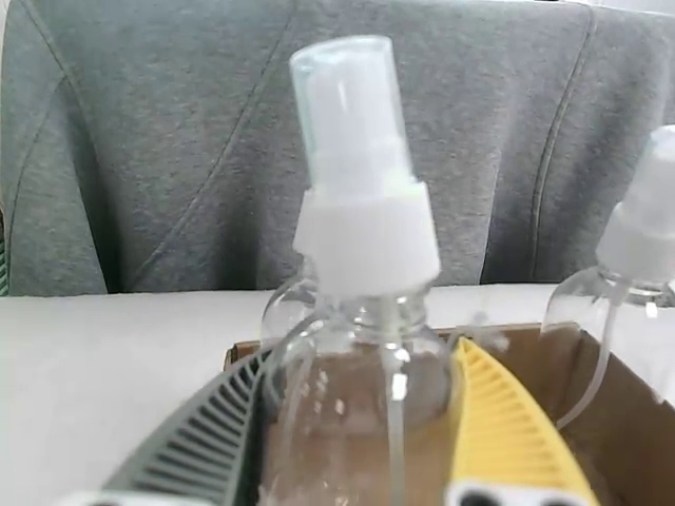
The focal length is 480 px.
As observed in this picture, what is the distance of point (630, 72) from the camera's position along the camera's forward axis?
34.5cm

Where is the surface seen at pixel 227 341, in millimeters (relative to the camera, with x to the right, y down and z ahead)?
(-69, 54, 295)

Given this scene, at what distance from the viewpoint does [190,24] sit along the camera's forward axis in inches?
12.11

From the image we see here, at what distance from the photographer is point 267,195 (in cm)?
36.9

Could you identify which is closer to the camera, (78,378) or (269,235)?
(78,378)

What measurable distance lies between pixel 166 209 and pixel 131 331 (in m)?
0.11

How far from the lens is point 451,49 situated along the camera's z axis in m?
0.31

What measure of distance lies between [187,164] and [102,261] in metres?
0.12

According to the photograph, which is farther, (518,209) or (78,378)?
(518,209)

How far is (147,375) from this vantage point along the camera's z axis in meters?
0.27

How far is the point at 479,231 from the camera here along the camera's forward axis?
0.36 metres

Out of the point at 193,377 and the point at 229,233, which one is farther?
the point at 229,233

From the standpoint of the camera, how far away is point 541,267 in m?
0.43

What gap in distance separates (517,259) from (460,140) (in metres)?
0.15

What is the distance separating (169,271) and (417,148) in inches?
8.81

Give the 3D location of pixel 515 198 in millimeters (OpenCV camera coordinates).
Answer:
(144, -46, 391)

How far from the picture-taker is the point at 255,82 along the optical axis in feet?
1.07
